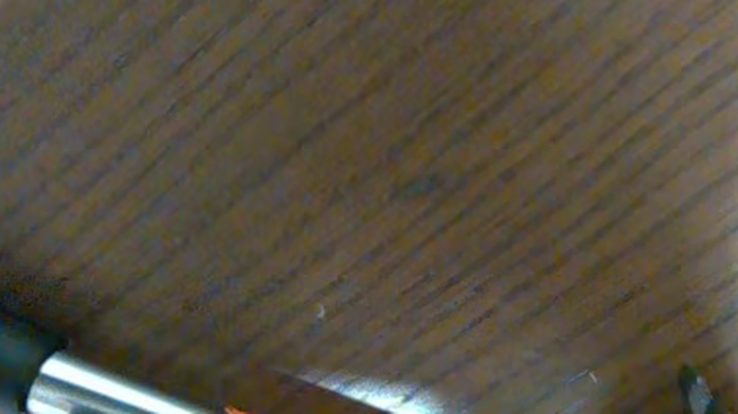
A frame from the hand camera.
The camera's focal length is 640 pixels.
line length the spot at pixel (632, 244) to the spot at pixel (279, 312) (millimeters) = 50
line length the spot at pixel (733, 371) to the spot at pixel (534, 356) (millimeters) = 29
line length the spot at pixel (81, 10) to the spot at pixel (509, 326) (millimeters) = 70
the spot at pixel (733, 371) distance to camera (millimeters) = 87
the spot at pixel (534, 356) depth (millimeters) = 89
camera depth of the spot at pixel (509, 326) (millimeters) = 89
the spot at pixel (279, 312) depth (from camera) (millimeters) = 92
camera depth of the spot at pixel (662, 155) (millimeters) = 81
